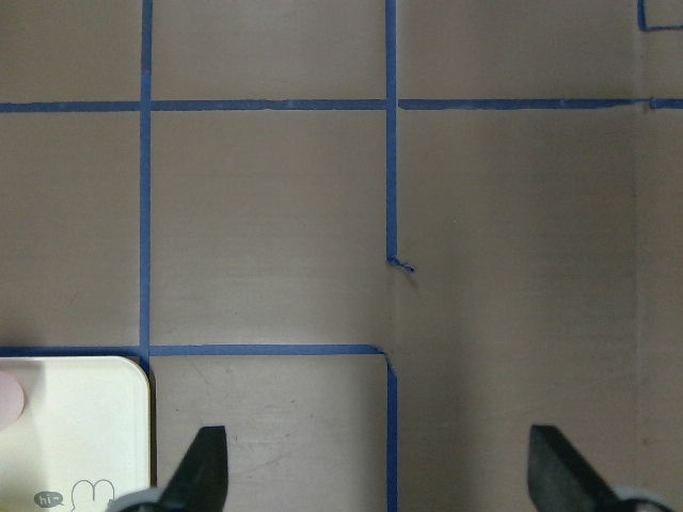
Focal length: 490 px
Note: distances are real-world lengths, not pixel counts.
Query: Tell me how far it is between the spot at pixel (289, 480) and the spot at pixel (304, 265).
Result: 20.9 centimeters
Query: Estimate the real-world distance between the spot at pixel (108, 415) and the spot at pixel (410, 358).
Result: 29.7 centimeters
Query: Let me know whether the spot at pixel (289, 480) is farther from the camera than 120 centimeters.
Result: no
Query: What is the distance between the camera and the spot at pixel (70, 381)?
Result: 47.9 centimeters
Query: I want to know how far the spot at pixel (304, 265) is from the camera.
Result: 48.1 centimeters
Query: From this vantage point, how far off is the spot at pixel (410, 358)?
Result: 48.0 centimeters
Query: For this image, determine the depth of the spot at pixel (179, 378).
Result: 48.1 centimeters
